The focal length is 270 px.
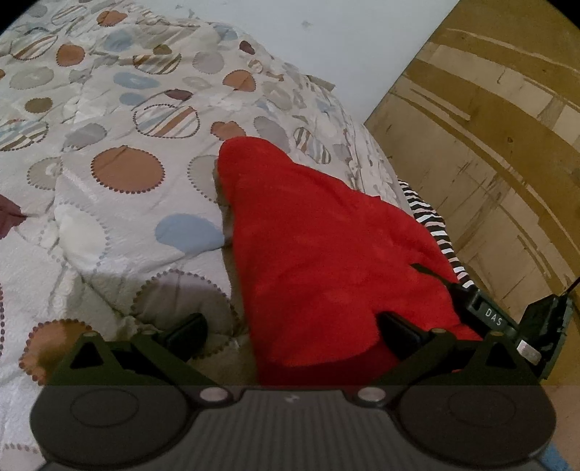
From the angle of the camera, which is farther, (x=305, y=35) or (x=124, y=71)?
(x=305, y=35)

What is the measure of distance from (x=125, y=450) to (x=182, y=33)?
57.3cm

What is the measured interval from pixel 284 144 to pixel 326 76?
3.788ft

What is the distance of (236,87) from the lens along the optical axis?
378mm

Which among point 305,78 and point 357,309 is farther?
point 305,78

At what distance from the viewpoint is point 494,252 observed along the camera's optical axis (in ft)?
2.221

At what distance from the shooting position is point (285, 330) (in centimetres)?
12.4

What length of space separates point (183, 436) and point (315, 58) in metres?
1.497

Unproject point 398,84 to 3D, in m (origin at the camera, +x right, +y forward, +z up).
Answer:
(0.598, 1.221, 0.940)

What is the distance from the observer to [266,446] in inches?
1.60

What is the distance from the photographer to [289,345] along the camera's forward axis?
12.0cm

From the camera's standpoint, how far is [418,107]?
107.5 cm

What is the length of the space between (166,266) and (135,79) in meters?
0.312

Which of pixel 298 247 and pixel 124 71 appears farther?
pixel 124 71

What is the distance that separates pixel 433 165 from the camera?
0.961 meters

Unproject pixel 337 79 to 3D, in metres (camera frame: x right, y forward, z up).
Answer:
(0.240, 1.224, 0.925)

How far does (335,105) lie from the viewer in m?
0.589

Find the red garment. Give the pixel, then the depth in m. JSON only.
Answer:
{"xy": [326, 254], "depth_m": 0.148}
